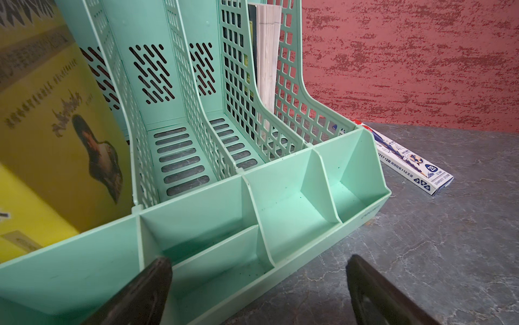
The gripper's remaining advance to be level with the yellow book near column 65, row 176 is 3.8 centimeters.
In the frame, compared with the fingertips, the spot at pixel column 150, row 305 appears lower.
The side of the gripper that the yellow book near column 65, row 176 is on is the left.
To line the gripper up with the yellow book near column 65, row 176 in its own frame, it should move 12.4 centimeters left and 2.6 centimeters up.
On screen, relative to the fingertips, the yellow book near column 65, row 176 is higher.
